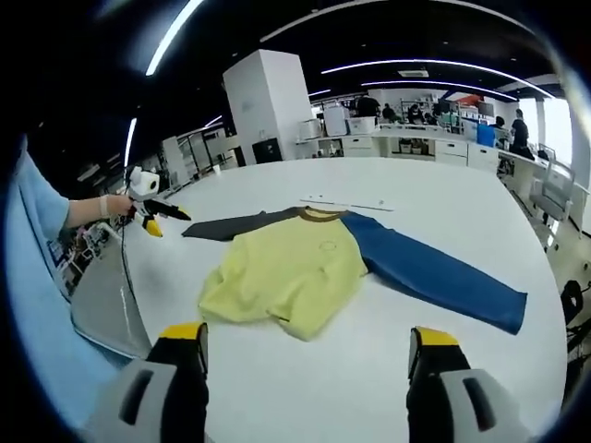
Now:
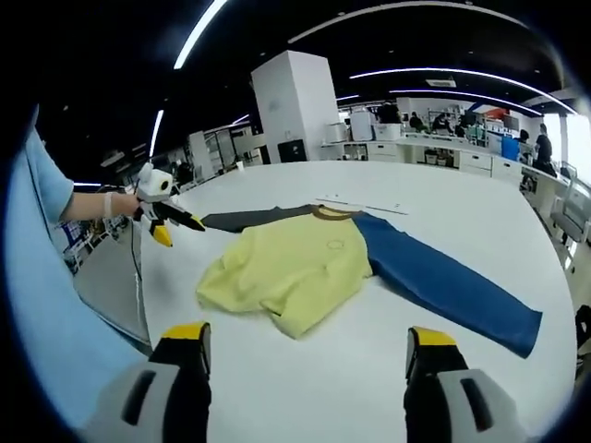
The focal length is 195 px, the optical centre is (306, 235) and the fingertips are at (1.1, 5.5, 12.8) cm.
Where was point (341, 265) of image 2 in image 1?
[337, 266]
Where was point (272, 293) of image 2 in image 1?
[276, 300]
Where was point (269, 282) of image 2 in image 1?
[271, 290]
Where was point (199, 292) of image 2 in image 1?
[202, 306]
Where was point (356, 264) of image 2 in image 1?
[352, 264]
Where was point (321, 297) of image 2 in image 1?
[324, 299]
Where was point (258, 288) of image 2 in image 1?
[261, 297]
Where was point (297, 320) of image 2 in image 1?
[305, 324]
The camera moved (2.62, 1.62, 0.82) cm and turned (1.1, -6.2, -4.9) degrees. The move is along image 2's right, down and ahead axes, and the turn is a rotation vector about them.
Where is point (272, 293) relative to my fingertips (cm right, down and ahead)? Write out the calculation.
In image 1: (276, 300)
Lens distortion: small
Without the rotation = (276, 300) rotated by (-1.1, 6.2, 4.9) degrees = (292, 301)
Disparity in x = 292 - 272 = 20 px
Pixels from centre = 292 - 306 = -14 px
Depth = (focal length · move right - pixels from centre · move ahead) / disparity = (195 · 2.62 - (-14) · 0.82) / 20 = (510.9 - (-11.48)) / 20 = 522.38 / 20 = 26.1 cm
Right of the camera ≈ -4.7 cm
Down from the camera ≈ 8.0 cm
Offset = (right, down, depth) - fingertips = (-4.7, 8.0, 26.1) - (1.1, 5.5, 12.8) = (-5.8, 2.5, 13.3) cm
Would the fingertips close on that exact spot? no
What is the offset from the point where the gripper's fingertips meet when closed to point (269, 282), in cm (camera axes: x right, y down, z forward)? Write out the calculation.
In image 1: (271, 290)
Lens distortion: small
Without the rotation = (271, 290) rotated by (-1.1, 6.2, 4.9) degrees = (288, 291)
Disparity in x = 288 - 269 = 19 px
Pixels from centre = 288 - 306 = -18 px
Depth = (focal length · move right - pixels from centre · move ahead) / disparity = (195 · 2.62 - (-18) · 0.82) / 19 = (510.9 - (-14.76)) / 19 = 525.66 / 19 = 27.7 cm
Right of the camera ≈ -5.4 cm
Down from the camera ≈ 6.9 cm
Offset = (right, down, depth) - fingertips = (-5.4, 6.9, 27.7) - (1.1, 5.5, 12.8) = (-6.5, 1.4, 14.9) cm
Would the fingertips close on that exact spot? no
